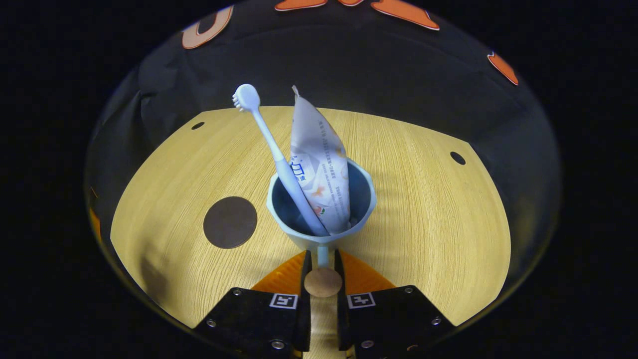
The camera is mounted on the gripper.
Input: Is a pale blue cup visible? (Y/N)
Output: Y
Input: Tell me how far into the scene the spot at pixel <263, 142> sits, measured from the camera. Tell me briefly.
Output: Close to 0.325m.
Input: Locate the toothpaste and estimate the distance from the camera (metres).
Output: <316, 164>, 0.105m
Input: Measure the toothbrush @ <276, 153> to the spot at pixel <311, 194>, straight line. Tell me briefly.
Output: Just about 0.042m.
